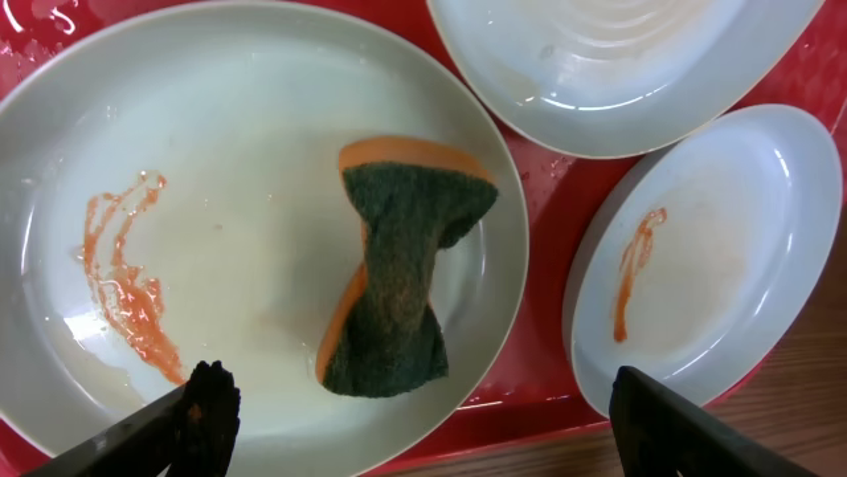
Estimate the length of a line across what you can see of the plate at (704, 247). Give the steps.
Real span ≈ 17.5 cm
Opposite edges: (588, 400), (813, 118)
Apparent span = √((813 - 588)² + (400 - 118)²) = 361 px
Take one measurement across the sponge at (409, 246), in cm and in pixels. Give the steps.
Real span ≈ 9.4 cm
Opposite edges: (393, 393), (422, 140)
Apparent span = √((422 - 393)² + (393 - 140)²) = 255 px
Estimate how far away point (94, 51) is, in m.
0.112
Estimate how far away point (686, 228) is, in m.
0.231
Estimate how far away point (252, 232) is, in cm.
15.6
